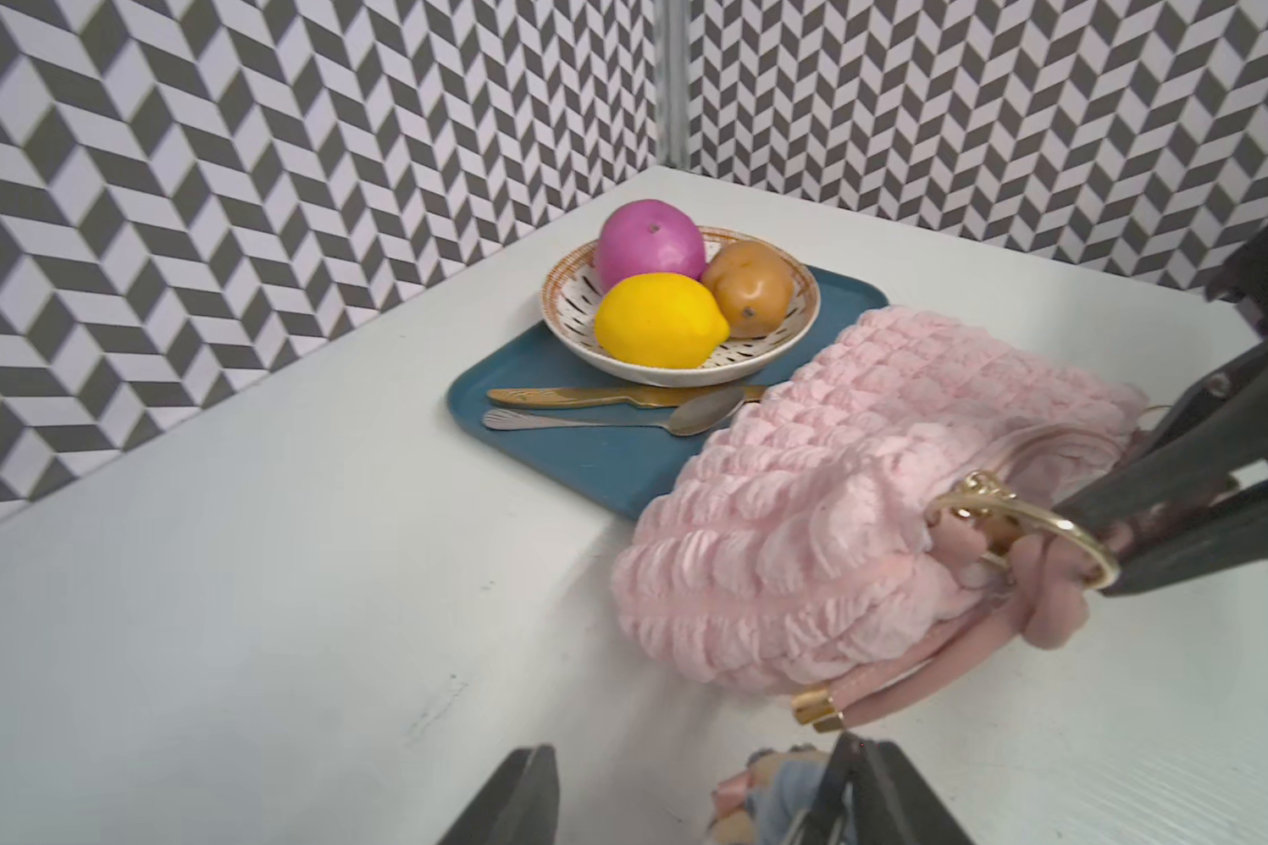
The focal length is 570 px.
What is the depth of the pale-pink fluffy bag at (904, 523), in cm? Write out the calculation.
Real size ≈ 12.3 cm
Edges: (692, 459), (1074, 575)
Apparent size = √((1074 − 692)² + (575 − 459)²) = 399 px
Distance = focal length × real size ÷ apparent size = 570 × 12.3 ÷ 399 = 17.6 cm
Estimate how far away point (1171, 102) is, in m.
0.474
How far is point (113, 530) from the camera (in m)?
0.311
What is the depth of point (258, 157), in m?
0.365
